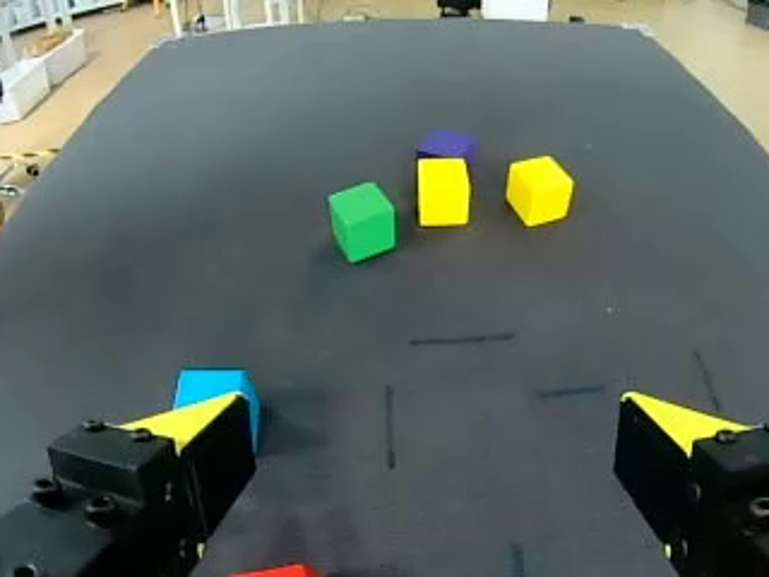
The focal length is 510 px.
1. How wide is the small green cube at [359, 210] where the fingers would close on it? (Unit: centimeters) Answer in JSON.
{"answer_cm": 3.5}
